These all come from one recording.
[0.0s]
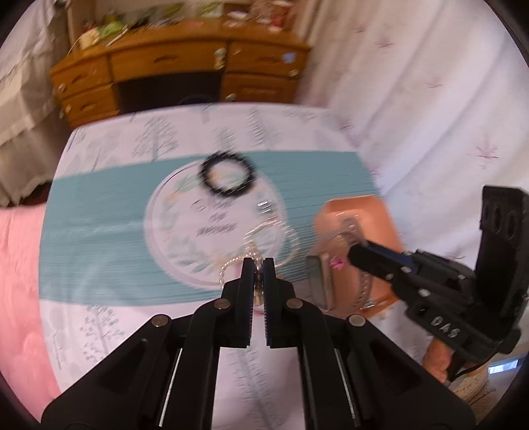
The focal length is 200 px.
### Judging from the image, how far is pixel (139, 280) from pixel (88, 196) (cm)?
17.8 cm

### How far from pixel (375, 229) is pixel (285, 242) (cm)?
18.0 cm

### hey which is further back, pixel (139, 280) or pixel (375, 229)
pixel (375, 229)

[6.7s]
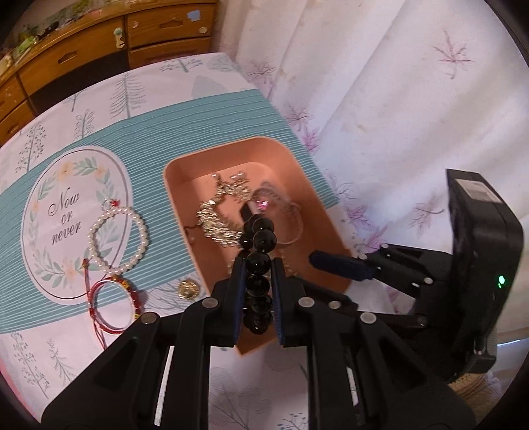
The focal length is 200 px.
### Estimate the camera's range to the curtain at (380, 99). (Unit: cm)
23.1 cm

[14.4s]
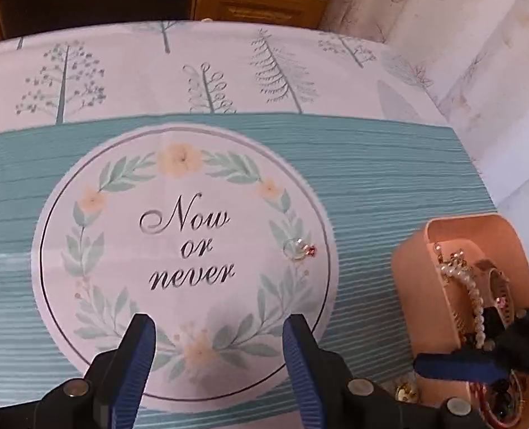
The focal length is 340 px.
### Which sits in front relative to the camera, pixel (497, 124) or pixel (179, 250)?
pixel (179, 250)

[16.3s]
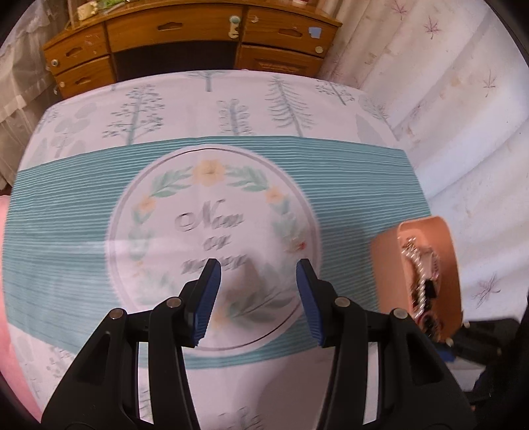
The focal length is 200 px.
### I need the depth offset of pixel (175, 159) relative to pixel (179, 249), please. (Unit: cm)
3.2 cm

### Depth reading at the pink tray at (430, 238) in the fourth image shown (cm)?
20.8 cm

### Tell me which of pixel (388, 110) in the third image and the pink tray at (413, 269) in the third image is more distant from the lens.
pixel (388, 110) in the third image

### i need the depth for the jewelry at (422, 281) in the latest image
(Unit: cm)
16.9 cm

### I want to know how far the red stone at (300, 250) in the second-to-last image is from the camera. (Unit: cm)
23.7 cm

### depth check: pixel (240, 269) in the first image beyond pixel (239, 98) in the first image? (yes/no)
no

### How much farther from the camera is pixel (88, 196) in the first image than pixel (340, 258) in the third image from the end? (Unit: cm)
9.7 cm

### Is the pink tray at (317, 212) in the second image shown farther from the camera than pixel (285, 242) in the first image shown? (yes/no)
no

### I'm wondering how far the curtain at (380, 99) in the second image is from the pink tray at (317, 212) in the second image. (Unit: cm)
20.6 cm

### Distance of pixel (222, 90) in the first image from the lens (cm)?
79.3 cm

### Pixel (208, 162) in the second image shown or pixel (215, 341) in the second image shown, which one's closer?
pixel (215, 341) in the second image shown

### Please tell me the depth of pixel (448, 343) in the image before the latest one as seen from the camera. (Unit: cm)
18.7 cm

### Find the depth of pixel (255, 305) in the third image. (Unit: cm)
21.0 cm

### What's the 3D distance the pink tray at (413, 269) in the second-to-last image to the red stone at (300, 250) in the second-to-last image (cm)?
8.3 cm

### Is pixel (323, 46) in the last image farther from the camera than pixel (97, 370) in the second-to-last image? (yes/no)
yes

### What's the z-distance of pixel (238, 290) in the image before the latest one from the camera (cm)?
21.2 cm

